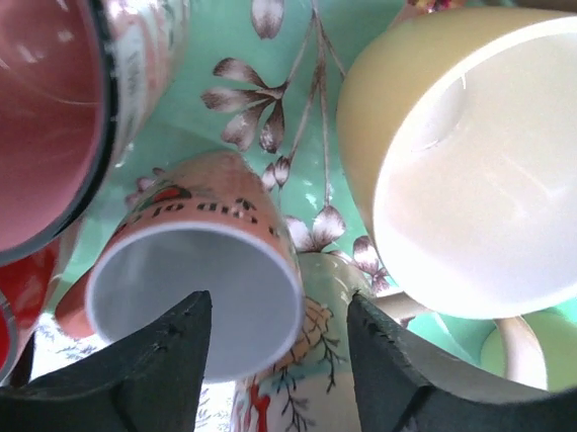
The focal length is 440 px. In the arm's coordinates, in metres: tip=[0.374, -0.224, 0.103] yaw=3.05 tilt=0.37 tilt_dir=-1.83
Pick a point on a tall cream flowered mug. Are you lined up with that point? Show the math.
Tall cream flowered mug: at (299, 406)
Going straight down, the gripper lands at: (277, 302)
Gap right in the picture ≈ 0.006 m
Gap up in the picture ≈ -0.020 m
Picture right, in the arm's axes = (cos(yaw), sin(yaw)) = (cos(3.05), sin(3.05)) = (-0.996, 0.091)
Picture up, in the arm's axes = (-sin(yaw), cos(yaw)) = (-0.091, -0.996)
Move = gap right * picture right + gap up * picture up = 0.006 * (-0.996, 0.091) + (-0.020) * (-0.091, -0.996) = (-0.004, 0.020) m
Goal = tip + move = (0.374, -0.224) + (-0.004, 0.020) = (0.370, -0.204) m
Length of the move = sqrt((-0.004)^2 + 0.020^2) = 0.02040 m
Lined up (within 0.02 m)? 0.02040 >= 0.02, so no
